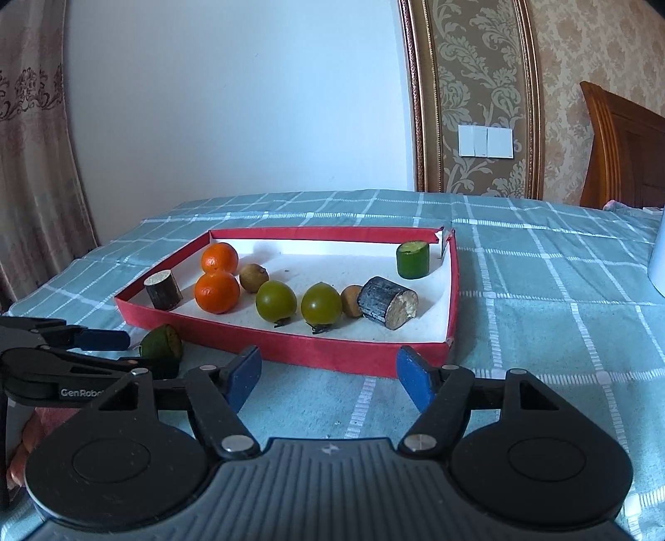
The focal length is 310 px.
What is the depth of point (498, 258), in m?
0.331
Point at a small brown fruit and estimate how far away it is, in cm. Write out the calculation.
Location: (349, 295)
Endpoints: (350, 285), (352, 317)
Span in pixels = √((352 − 350)² + (317 − 285)²) = 32 px
Actual span ≈ 2.6 cm
Distance = focal length × actual span / span in pixels = 310 × 2.6 / 32 = 25.2 cm
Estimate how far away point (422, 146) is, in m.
0.751
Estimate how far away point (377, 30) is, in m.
0.680
